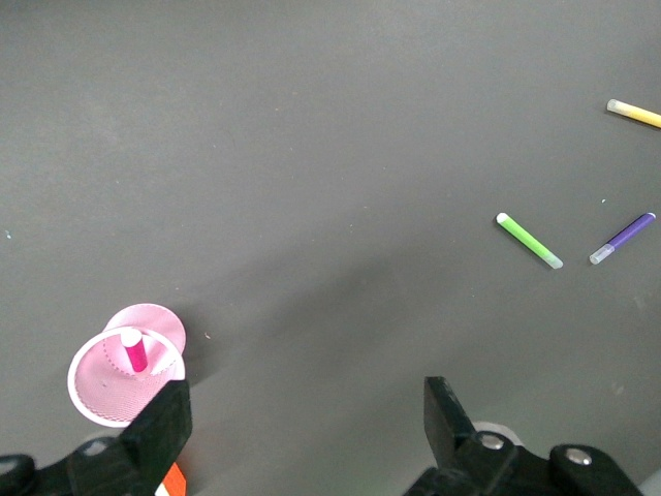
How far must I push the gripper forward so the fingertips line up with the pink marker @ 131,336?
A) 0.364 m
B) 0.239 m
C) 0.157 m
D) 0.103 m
C)

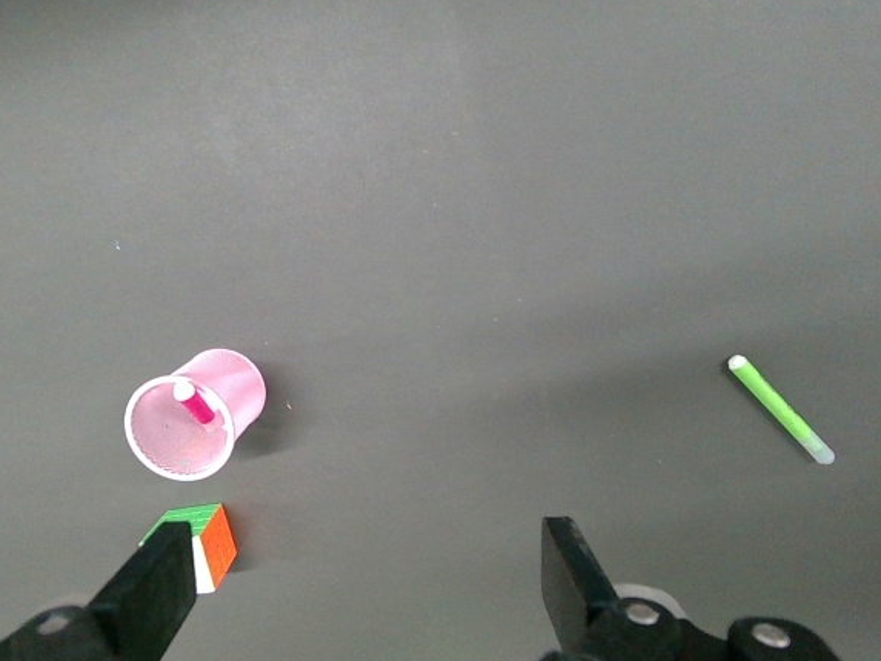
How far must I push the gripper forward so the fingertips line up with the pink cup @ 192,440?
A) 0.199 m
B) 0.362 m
B)

